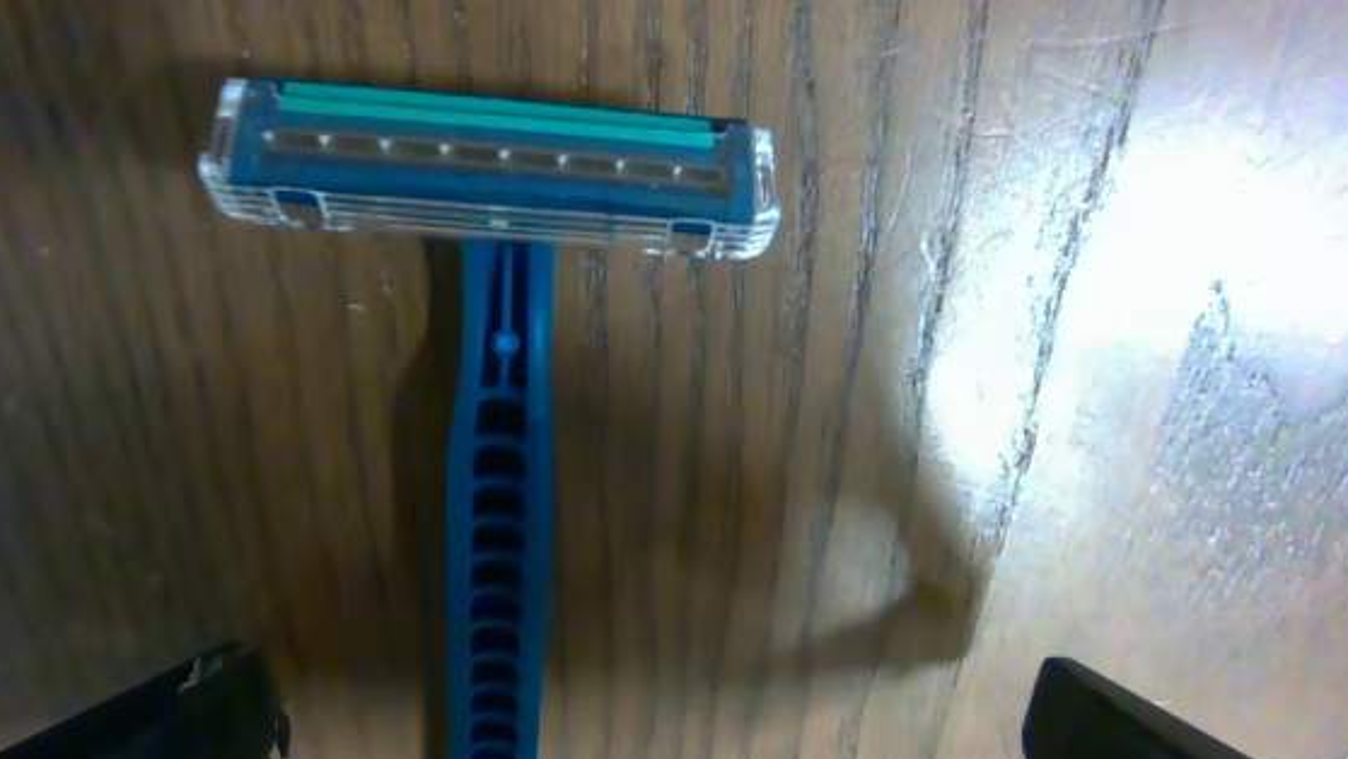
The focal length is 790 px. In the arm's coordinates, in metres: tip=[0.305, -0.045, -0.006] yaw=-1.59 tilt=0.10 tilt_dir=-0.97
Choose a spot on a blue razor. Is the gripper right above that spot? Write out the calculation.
Blue razor: pixel (496, 603)
Spot straight below the gripper: (634, 677)
Gap right in the picture ≈ -0.015 m
Gap up in the picture ≈ 0.017 m
Picture right, in the arm's axes = (cos(yaw), sin(yaw)) = (cos(-1.59), sin(-1.59)) = (-0.019, -1.000)
Picture up, in the arm's axes = (-sin(yaw), cos(yaw)) = (1.000, -0.019)
Move = gap right · picture right + gap up · picture up = -0.015 · (-0.019, -1.000) + 0.017 · (1.000, -0.019) = (0.017, 0.015) m
Target = tip + move = (0.305, -0.045) + (0.017, 0.015) = (0.322, -0.030) m
Length of the move = √(0.017² + 0.015²) = 0.023 m
Lined up (within 0.02 m)? 0.023 ≥ 0.02, so no
